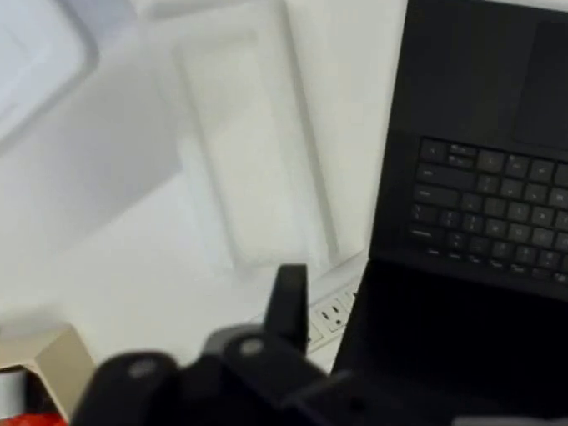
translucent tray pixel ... (x=247, y=133)
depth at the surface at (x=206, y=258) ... 59.9 centimetres
